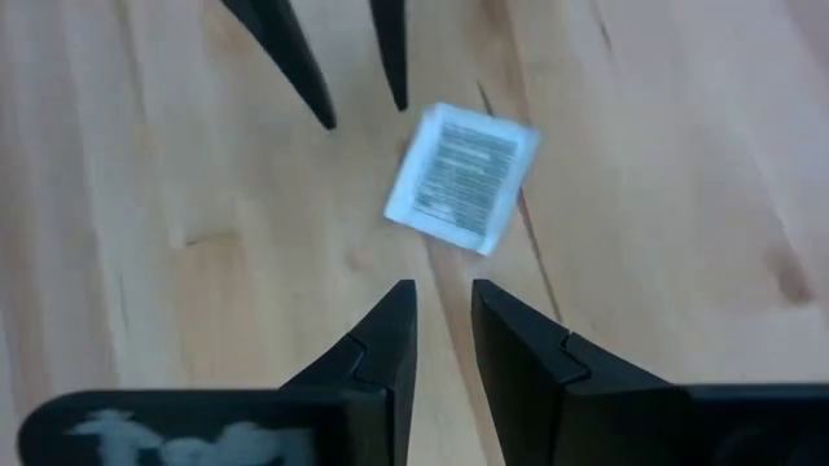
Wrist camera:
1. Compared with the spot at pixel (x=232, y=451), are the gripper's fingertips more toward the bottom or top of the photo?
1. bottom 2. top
2
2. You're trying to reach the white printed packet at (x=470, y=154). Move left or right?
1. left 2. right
2
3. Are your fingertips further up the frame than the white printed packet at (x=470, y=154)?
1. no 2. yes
1
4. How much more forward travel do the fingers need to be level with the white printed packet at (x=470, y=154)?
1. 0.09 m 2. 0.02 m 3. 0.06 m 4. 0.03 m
1
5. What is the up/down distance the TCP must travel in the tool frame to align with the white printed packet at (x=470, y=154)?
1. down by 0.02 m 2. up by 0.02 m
2
